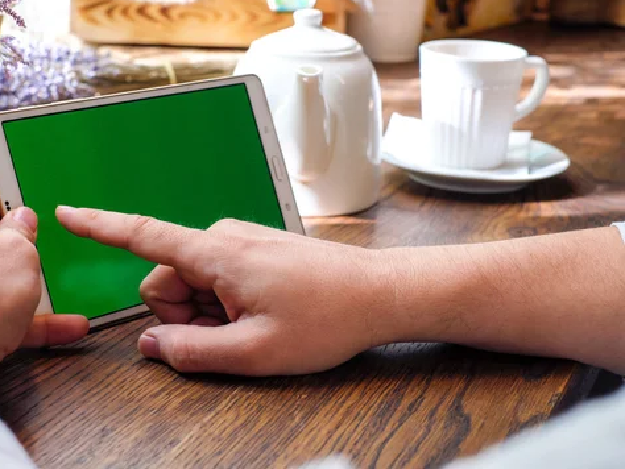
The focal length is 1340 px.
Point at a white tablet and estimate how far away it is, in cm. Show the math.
Location: (135, 177)
Edge pixels: (3, 211), (274, 140)
Span in the image = sqrt((274 - 3)**2 + (211 - 140)**2) = 280 px
True span ~ 19.1 cm
Distance from the camera = focal length * true span / span in the image = 1340 * 19.1 / 280 = 91.4 cm
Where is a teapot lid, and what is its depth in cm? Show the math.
Location: (306, 37)
Edge pixels: (253, 42), (355, 40)
Span in the image = sqrt((355 - 253)**2 + (42 - 40)**2) = 102 px
True span ~ 8.2 cm
Distance from the camera = focal length * true span / span in the image = 1340 * 8.2 / 102 = 107.7 cm
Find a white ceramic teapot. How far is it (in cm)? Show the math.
Location: (322, 115)
Edge pixels: (296, 12), (351, 212)
Span in the image = sqrt((351 - 296)**2 + (212 - 12)**2) = 207 px
True span ~ 16.6 cm
Distance from the camera = focal length * true span / span in the image = 1340 * 16.6 / 207 = 107.5 cm
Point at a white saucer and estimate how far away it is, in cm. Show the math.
Location: (474, 179)
Edge pixels: (384, 158), (566, 169)
Span in the image = sqrt((566 - 384)**2 + (169 - 158)**2) = 182 px
True span ~ 15.9 cm
Distance from the camera = focal length * true span / span in the image = 1340 * 15.9 / 182 = 117.1 cm
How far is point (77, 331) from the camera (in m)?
0.865
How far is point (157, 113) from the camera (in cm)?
93.4
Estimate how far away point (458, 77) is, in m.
1.121
